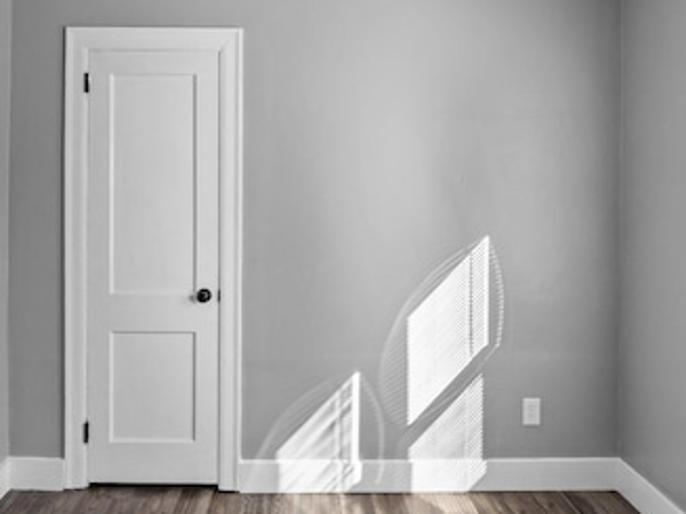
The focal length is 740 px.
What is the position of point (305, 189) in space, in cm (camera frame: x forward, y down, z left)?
(355, -33, 18)

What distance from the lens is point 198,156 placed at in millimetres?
3478

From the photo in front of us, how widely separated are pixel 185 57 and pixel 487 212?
5.34 feet

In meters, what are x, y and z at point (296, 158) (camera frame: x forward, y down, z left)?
(3.53, -0.48, 0.22)

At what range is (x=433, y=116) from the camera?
355cm

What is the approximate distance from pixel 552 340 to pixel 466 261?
0.57 metres

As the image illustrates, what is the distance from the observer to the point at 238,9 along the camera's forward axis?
345 cm

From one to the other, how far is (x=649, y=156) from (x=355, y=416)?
5.93ft

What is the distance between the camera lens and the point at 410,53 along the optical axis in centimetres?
351

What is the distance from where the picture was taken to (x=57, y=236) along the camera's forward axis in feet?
11.5

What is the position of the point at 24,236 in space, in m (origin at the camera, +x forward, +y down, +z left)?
(3.49, -0.10, 1.52)

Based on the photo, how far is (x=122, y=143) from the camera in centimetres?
346

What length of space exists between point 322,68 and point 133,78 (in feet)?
2.95

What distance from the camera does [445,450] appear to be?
145 inches

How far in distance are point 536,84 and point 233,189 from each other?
5.05 ft

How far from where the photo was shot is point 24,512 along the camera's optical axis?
3.36 m

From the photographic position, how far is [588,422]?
3.72 meters

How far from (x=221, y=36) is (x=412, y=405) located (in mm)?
1986
